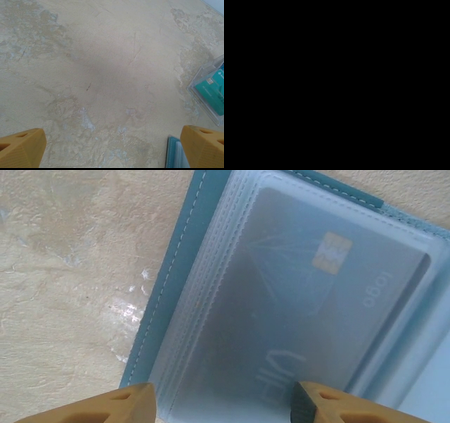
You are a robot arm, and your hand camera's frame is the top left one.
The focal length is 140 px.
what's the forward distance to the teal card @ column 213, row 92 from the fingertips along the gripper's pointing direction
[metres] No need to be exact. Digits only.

0.17

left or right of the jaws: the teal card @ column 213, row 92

right

